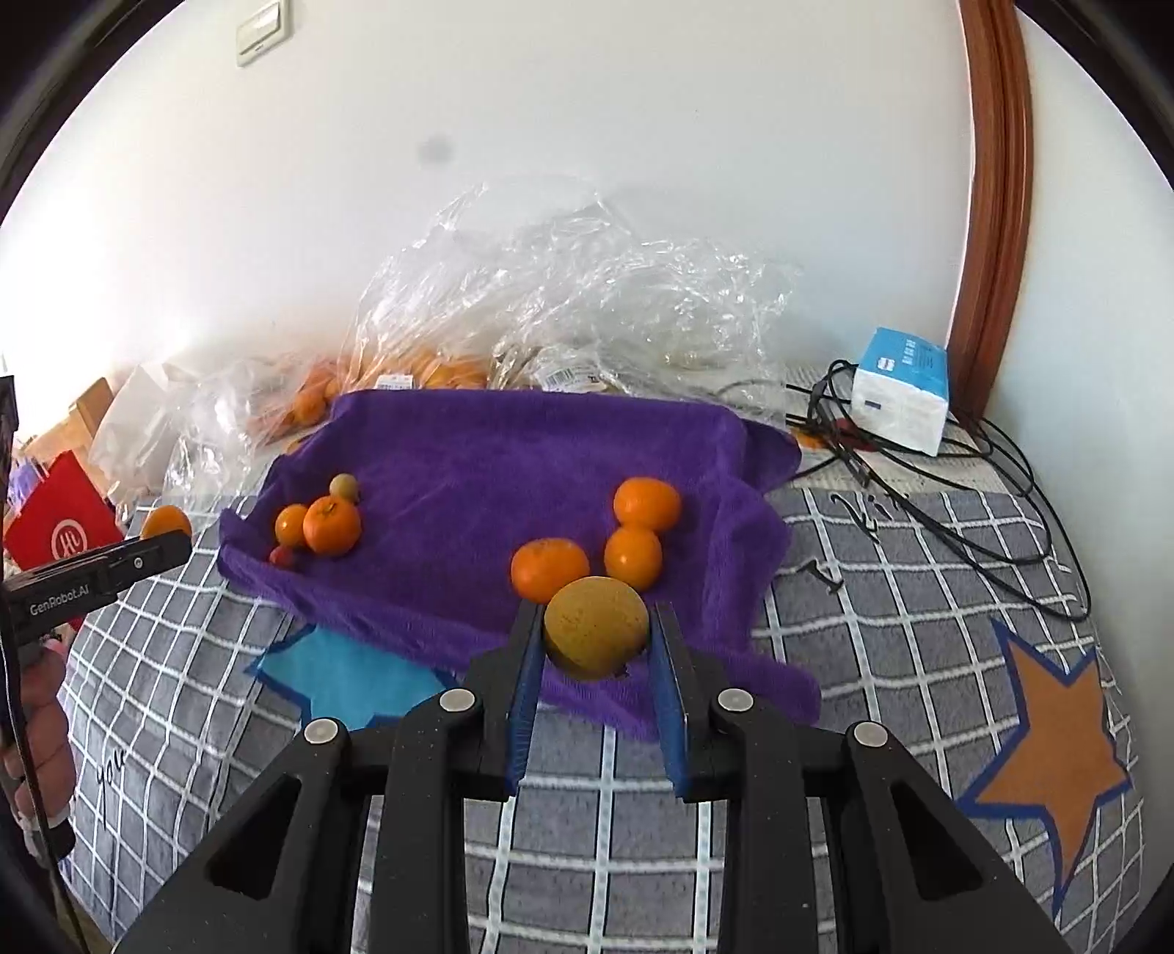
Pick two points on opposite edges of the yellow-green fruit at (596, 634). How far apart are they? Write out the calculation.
Real span ≈ 2.6 cm
Opposite edges: (596, 577), (596, 679)
Apparent span = 679 - 577 = 102 px
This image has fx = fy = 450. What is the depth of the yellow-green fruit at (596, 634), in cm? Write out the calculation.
Distance from the camera = focal length × real span / apparent span = 450 × 2.6 / 102 = 11.5 cm
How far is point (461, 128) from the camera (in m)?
0.314
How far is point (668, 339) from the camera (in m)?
0.386
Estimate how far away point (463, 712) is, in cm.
7.3
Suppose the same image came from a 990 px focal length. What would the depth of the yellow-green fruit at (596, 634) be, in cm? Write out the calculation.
Distance from the camera = focal length × real span / apparent span = 990 × 2.6 / 102 = 25.2 cm
